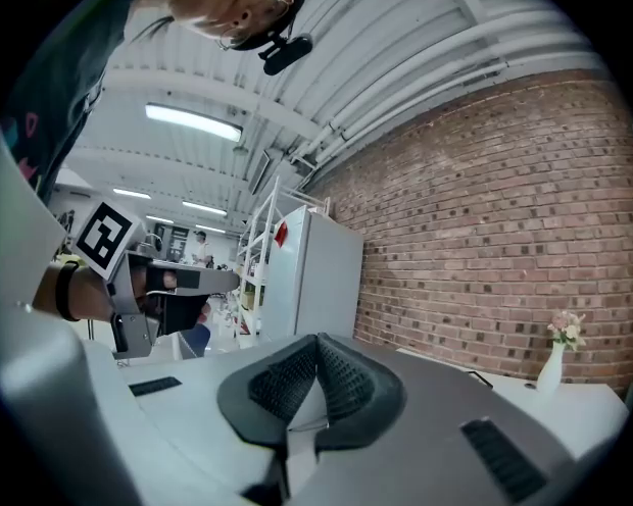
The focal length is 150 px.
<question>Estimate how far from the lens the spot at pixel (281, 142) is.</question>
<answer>208.9 centimetres</answer>
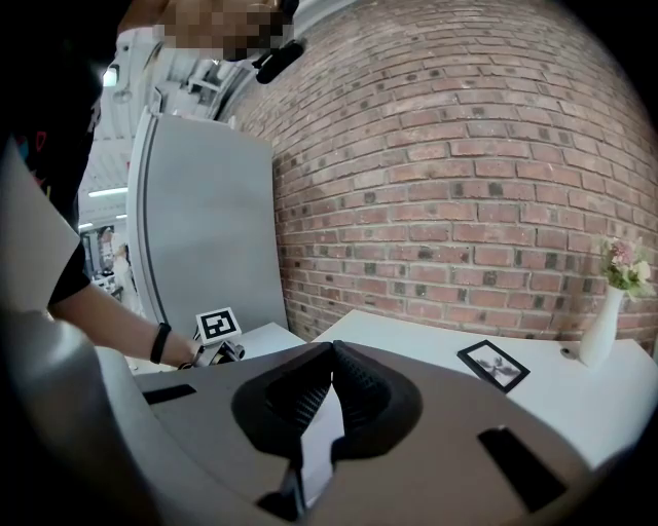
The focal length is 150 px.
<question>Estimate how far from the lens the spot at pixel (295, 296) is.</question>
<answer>82.3 centimetres</answer>
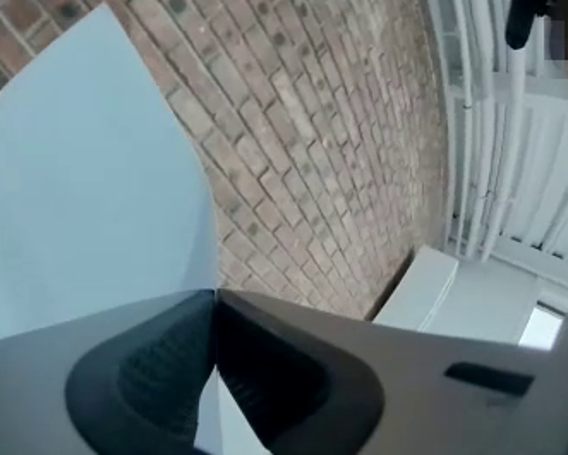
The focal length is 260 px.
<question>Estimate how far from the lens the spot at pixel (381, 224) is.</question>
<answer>141.7 centimetres</answer>
